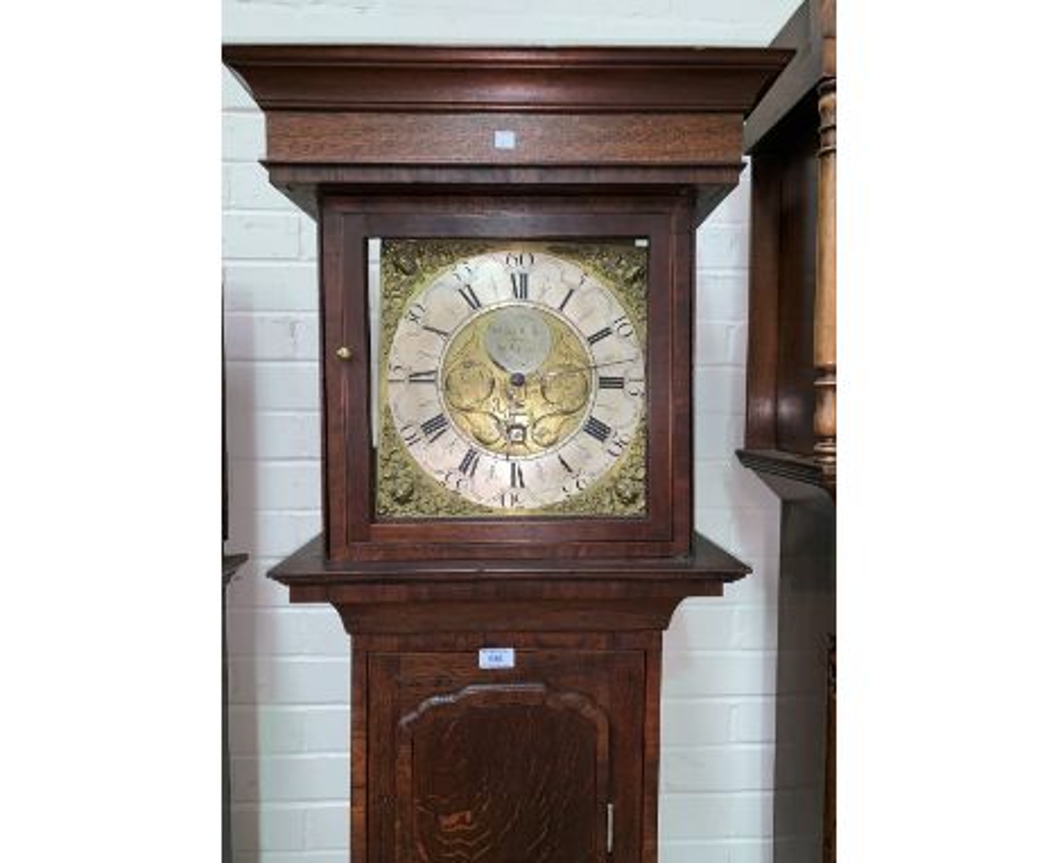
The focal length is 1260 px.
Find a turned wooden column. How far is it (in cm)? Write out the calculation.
Position in the image: (824, 279)
Opposite edges: (828, 80), (828, 473)
Size in the image = 473 − 80 = 393 px
Physical size ≈ 44.2 cm
Depth = focal length × physical size ÷ size in the image = 1260 × 44.2 ÷ 393 = 141.7 cm
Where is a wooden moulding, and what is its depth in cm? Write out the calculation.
Position in the image: (503, 77)
Opposite edges: (227, 64), (774, 77)
Size in the image = √((774 − 227)² + (77 − 64)²) = 547 px
Physical size ≈ 58.9 cm
Depth = focal length × physical size ÷ size in the image = 1260 × 58.9 ÷ 547 = 135.7 cm
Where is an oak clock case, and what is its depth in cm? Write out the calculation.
Position in the image: (507, 376)
Opposite edges: (326, 407), (688, 349)
Size in the image = √((688 − 326)² + (407 − 349)²) = 367 px
Physical size ≈ 41.7 cm
Depth = focal length × physical size ÷ size in the image = 1260 × 41.7 ÷ 367 = 143.2 cm
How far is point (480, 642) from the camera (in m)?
1.467
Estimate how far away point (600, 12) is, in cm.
186.2
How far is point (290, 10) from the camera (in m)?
1.835
